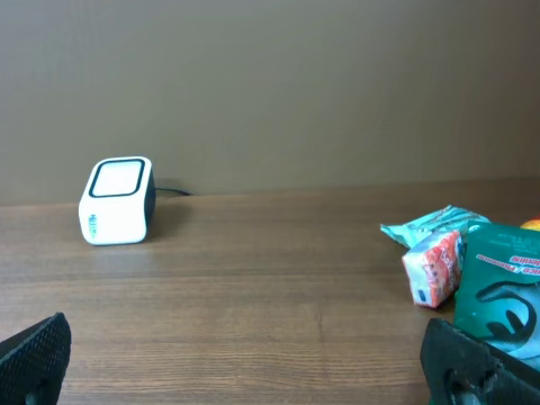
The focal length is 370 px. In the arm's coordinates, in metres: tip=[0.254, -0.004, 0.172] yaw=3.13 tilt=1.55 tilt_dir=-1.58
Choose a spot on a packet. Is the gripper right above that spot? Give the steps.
Packet: at (533, 294)
Spot straight below the gripper: below the image
Gap right in the image: about 0.236 m
Gap up in the image: about 0.175 m
Image right, in the arm's axes = (cos(yaw), sin(yaw)) = (cos(3.13), sin(3.13)) = (-1.000, 0.012)
Image up, in the arm's axes = (-sin(yaw), cos(yaw)) = (-0.012, -1.000)
Move = gap right * image right + gap up * image up = 0.236 * (-1.000, 0.012) + 0.175 * (-0.012, -1.000) = (-0.238, -0.172) m
New position = tip + move = (0.254, -0.004) + (-0.238, -0.172) = (0.016, -0.176) m
Length of the move = sqrt((-0.238)^2 + (-0.172)^2) = 0.294 m
Lined up (within 0.02 m)? 0.294 >= 0.02, so no
